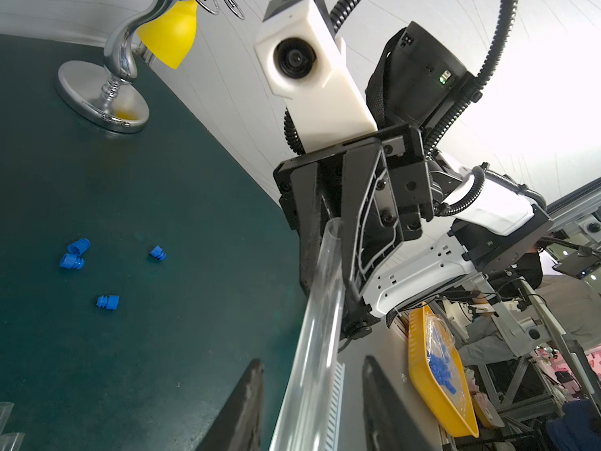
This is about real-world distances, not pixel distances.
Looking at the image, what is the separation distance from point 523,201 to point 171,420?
53.4 cm

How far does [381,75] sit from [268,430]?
0.45m

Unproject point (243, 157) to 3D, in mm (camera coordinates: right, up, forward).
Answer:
(-167, 188, 810)

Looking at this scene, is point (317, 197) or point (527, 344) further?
point (527, 344)

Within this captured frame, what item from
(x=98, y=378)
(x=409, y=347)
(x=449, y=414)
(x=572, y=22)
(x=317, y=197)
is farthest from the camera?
(x=409, y=347)

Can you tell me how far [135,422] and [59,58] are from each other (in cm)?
60.4

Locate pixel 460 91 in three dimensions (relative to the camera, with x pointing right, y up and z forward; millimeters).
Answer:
(118, 93, 193)

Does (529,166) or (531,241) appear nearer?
(531,241)

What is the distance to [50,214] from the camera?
0.37 metres

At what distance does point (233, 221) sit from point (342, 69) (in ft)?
1.68

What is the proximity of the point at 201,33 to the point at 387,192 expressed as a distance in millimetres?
757

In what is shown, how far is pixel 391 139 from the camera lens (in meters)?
0.17

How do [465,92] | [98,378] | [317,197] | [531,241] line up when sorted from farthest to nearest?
[531,241] → [98,378] → [465,92] → [317,197]

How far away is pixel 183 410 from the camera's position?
349 millimetres

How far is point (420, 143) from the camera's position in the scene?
6.67 inches

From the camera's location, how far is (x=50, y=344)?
29.9 cm

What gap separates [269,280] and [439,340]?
0.64 meters

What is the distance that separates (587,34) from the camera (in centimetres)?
52.9

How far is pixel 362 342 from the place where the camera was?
0.70 m

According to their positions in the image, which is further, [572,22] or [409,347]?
[409,347]

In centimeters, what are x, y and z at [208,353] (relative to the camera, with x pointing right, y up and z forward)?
(-13.5, -17.7, 41.0)

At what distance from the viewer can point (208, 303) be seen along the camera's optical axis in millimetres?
458

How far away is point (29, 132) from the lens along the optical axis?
40.8 cm
